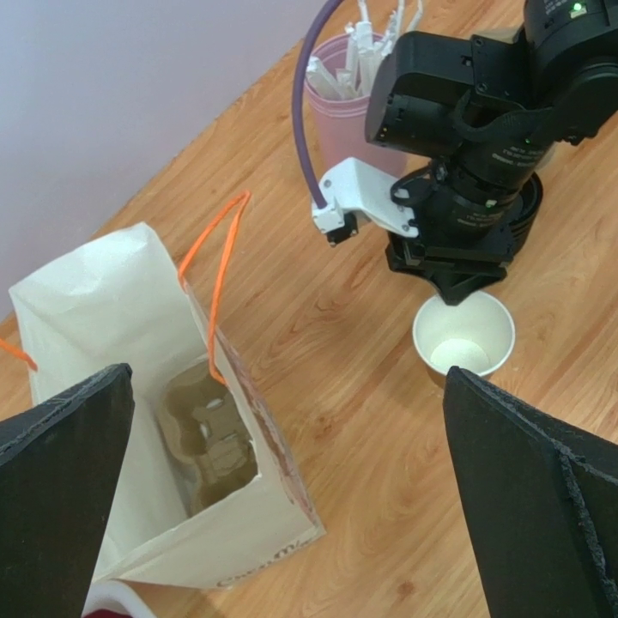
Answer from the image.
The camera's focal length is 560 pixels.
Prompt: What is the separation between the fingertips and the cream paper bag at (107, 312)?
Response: About 0.342 metres

